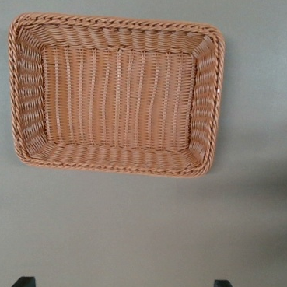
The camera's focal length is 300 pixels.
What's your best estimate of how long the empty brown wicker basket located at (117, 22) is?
Roughly 346 mm.
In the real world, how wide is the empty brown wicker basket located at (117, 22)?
Roughly 243 mm.
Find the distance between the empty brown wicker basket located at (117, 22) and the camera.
Roughly 466 mm.
